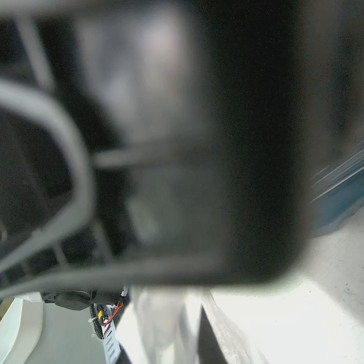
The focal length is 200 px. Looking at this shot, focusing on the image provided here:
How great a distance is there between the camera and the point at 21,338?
418mm

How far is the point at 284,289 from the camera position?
0.750 feet

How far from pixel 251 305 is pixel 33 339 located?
1.762ft

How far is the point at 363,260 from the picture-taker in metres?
0.204

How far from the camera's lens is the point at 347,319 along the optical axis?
19.3 cm

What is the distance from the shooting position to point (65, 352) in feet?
1.354

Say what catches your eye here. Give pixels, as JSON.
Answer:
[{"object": "white wipe sheet", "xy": [154, 330]}, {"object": "blurred black housing", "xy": [168, 156]}]

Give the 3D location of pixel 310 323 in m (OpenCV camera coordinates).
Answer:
(0.119, 0.126, 0.205)

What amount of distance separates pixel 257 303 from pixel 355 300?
0.084m

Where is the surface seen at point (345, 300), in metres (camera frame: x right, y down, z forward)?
(0.144, 0.100, 0.199)

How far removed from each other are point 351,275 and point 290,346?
0.279ft

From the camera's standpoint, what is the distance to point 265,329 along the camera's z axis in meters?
0.223

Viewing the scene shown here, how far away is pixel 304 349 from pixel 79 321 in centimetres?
44.0

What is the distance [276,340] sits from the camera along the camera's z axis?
214 millimetres

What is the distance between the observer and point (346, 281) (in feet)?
0.669
